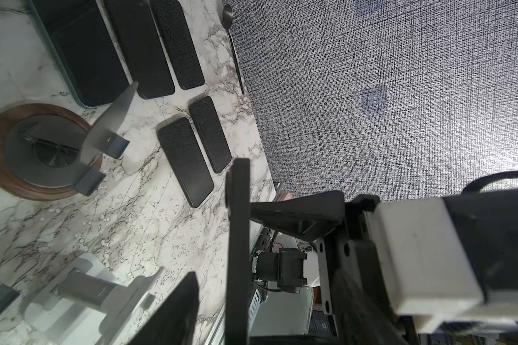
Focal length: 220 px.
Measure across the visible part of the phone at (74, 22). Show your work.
Actual span ≈ 7.5 cm
Endpoints: (44, 38), (99, 10)
Apparent span = √((99 − 44)² + (38 − 10)²) = 62 px
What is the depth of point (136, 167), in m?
0.315
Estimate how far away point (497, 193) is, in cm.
7.3
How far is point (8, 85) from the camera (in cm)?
20.8
